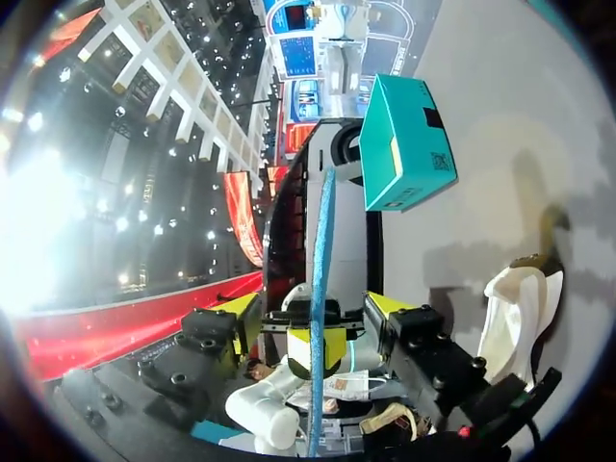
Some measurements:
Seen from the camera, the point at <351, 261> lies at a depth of 103.7 in.
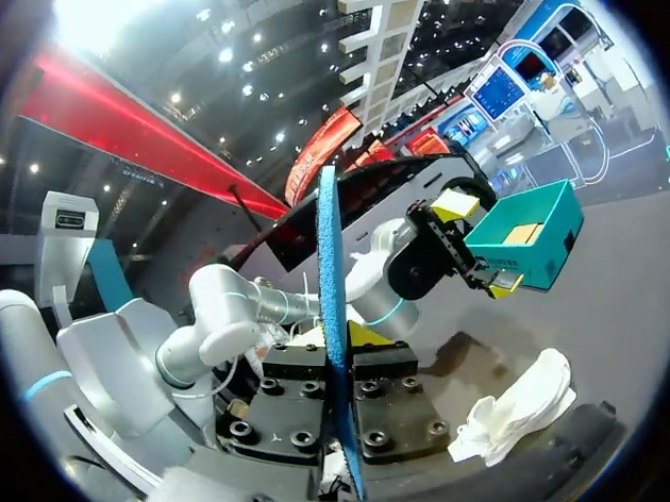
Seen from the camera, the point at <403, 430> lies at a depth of 2.1 in.
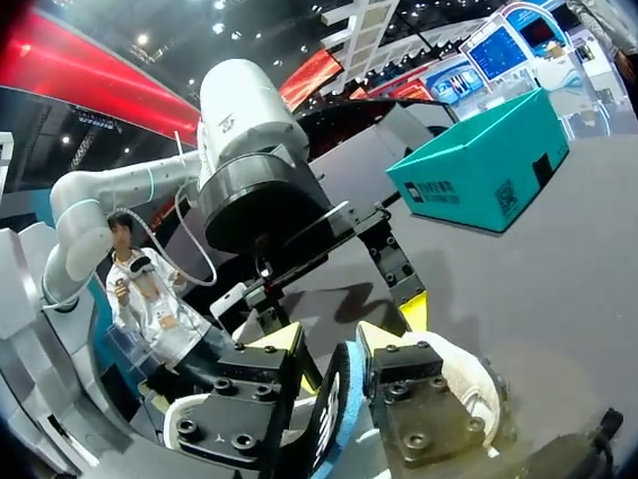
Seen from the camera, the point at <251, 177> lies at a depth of 4.8 in.
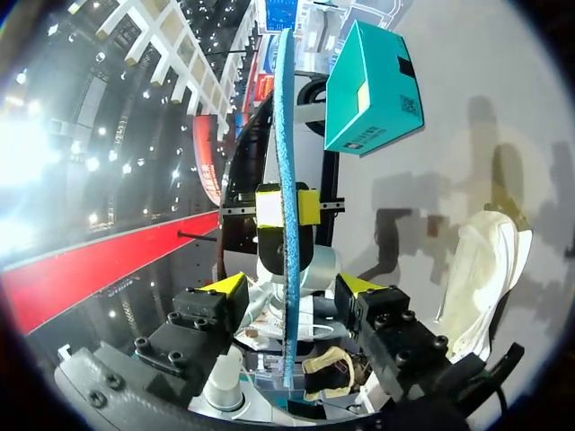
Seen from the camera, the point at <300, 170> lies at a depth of 103.6 in.
